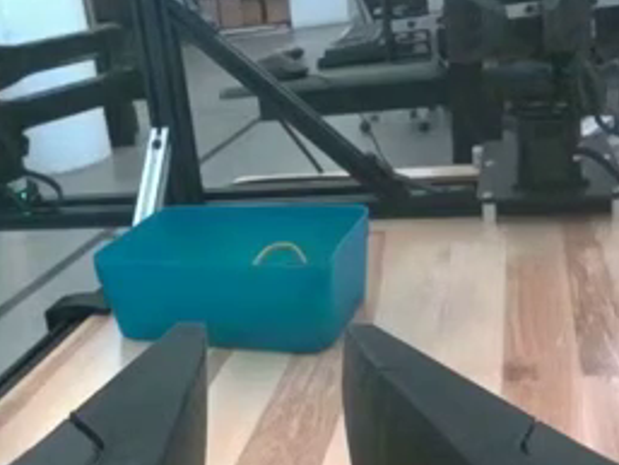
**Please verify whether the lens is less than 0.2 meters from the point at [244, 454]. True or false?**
false

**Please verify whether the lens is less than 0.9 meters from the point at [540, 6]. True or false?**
true

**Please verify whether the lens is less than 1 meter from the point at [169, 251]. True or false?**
true

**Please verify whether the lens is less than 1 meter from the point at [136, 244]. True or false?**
true

